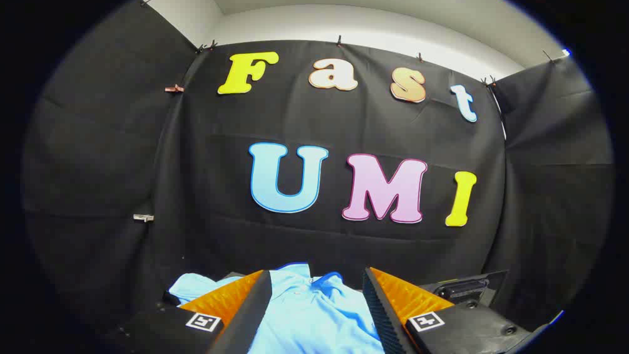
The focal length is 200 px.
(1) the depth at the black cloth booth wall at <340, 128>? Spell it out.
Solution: Eighty-six centimetres.
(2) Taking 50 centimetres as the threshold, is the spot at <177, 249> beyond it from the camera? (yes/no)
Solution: Yes.
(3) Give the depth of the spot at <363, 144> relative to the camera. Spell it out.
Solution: Eighty-five centimetres.
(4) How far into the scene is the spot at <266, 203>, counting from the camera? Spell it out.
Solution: Eighty-two centimetres.
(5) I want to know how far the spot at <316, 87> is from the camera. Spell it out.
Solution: Eighty-nine centimetres.
